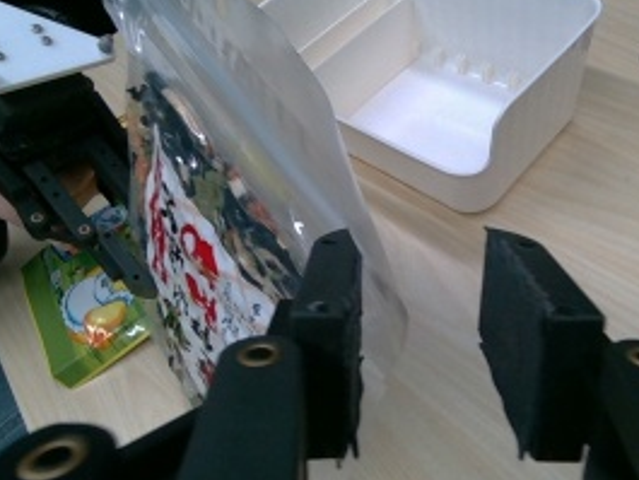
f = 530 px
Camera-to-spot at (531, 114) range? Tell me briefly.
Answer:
305 mm, roughly.
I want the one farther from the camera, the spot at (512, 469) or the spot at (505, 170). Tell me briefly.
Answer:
The spot at (505, 170), by depth.
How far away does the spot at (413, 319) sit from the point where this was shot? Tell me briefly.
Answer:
The spot at (413, 319) sits about 316 mm away.
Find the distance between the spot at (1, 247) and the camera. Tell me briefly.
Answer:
Roughly 418 mm.
